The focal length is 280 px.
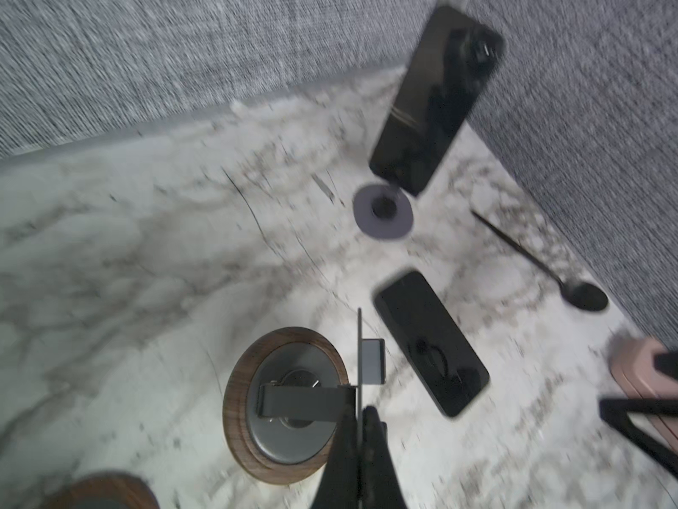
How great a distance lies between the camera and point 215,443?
0.25m

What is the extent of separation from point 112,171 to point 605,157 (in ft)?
2.08

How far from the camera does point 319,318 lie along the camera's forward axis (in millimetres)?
303

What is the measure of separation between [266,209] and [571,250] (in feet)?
1.44

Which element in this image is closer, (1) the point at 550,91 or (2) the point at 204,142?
(2) the point at 204,142

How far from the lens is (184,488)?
0.23 m

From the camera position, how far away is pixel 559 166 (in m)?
0.44

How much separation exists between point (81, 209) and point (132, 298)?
11.0 centimetres

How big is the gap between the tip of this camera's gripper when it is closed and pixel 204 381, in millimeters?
222

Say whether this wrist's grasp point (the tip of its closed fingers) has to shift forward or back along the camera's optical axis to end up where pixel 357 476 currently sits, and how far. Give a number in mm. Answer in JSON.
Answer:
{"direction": "back", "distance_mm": 28}

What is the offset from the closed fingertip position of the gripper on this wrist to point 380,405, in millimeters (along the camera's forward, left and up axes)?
(186, -37, -88)

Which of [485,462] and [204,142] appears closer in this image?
[485,462]

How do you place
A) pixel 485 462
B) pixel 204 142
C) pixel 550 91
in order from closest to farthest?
pixel 485 462 → pixel 204 142 → pixel 550 91

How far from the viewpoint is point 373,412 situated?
0.09 metres

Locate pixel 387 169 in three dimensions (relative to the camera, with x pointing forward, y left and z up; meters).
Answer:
(0.310, -0.055, 0.086)

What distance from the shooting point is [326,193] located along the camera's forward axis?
0.37 metres

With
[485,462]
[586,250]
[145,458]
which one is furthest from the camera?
[586,250]

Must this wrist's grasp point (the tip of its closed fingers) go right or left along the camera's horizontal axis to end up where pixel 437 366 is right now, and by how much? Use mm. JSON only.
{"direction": "right", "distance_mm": 101}

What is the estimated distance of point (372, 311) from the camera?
0.32 meters

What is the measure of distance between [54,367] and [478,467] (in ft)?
1.30

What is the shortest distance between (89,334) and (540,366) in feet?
1.55

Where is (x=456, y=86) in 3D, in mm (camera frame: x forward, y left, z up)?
(255, -108, 142)

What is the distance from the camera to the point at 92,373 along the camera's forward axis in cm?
25.5

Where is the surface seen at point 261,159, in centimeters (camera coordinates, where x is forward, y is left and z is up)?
(37.1, 9.7, 11.2)

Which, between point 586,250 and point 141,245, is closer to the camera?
point 141,245

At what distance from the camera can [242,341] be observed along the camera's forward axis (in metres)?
0.28

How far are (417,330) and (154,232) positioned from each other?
0.30 m
